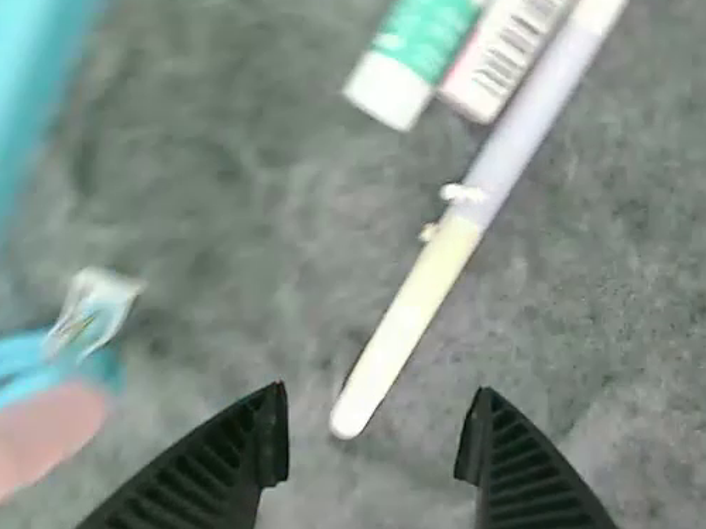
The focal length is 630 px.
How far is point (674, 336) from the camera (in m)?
0.19
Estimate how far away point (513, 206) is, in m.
0.18
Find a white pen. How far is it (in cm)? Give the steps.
Location: (523, 129)
Edges: (448, 187), (495, 216)
Apparent span = sqrt((495 - 448)^2 + (216 - 187)^2) = 55 px
Actual span: about 1.6 cm
Distance from the camera = focal length * actual span / apparent span = 630 * 1.6 / 55 = 18.3 cm
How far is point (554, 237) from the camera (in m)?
0.19
